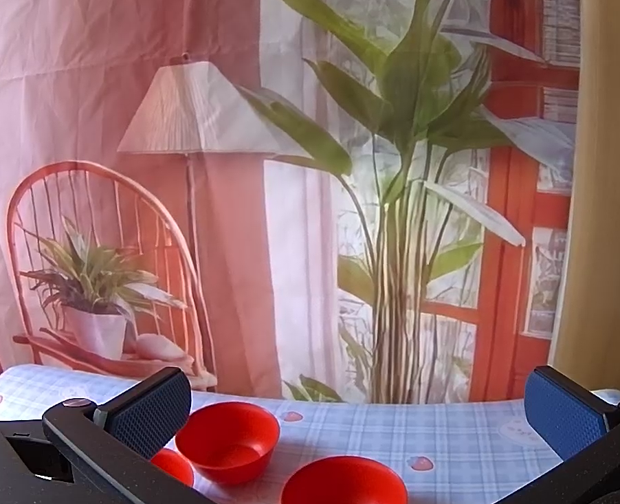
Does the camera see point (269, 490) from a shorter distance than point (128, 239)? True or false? True
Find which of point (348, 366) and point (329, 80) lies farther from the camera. Point (348, 366)
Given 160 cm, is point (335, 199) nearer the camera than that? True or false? True
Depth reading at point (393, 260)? 66.1 cm
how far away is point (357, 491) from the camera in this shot 48.3 cm
